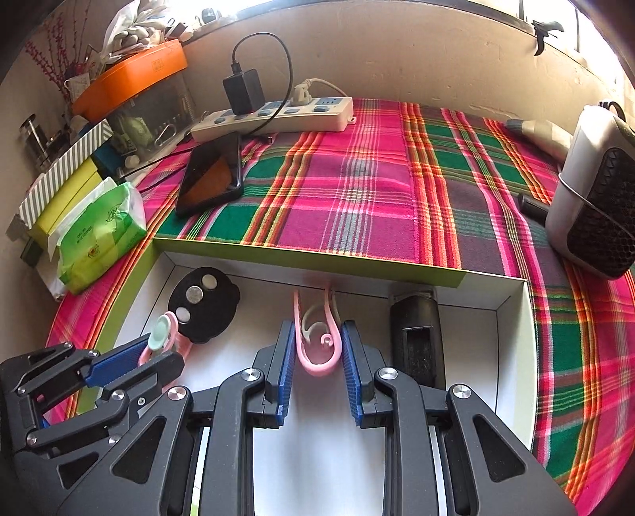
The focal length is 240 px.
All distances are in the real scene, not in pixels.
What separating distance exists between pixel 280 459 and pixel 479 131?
0.414 meters

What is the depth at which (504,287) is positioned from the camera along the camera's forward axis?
10.0 cm

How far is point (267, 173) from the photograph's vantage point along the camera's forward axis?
0.230 m

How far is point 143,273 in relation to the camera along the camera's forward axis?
0.481 feet

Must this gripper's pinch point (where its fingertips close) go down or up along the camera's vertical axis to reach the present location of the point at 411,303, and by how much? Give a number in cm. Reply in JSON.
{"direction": "up", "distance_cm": 1.9}

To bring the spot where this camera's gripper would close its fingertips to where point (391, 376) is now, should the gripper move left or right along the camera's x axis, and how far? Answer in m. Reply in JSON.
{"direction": "right", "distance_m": 0.025}

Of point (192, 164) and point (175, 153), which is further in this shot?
point (175, 153)

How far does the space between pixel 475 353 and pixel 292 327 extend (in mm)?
101

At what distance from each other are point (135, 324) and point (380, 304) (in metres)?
0.170

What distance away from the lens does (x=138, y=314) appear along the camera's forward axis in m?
0.142

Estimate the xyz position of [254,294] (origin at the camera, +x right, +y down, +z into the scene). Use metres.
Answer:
(-0.038, 0.018, 0.150)

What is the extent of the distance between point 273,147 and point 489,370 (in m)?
0.293

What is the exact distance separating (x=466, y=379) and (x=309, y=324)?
9.2cm

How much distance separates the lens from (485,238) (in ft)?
0.494

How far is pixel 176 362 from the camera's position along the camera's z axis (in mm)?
114

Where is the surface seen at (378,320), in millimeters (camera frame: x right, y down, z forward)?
(34, 29, 129)

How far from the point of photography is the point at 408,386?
0.232 ft

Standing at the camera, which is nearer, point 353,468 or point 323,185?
point 353,468

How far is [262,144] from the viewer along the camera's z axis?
275 mm

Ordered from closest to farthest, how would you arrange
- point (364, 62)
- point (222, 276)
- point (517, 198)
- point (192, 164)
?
1. point (222, 276)
2. point (517, 198)
3. point (192, 164)
4. point (364, 62)

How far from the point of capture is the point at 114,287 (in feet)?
0.592

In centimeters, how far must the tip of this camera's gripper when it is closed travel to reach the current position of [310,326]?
0.6

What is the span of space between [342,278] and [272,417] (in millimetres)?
82

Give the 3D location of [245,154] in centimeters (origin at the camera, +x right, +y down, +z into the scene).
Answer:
(-8.5, -13.5, 26.6)

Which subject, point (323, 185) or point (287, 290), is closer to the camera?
point (287, 290)

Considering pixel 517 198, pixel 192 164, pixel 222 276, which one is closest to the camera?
pixel 222 276

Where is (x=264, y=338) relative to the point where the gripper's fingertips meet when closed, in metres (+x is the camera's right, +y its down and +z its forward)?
(-0.030, 0.005, 0.004)
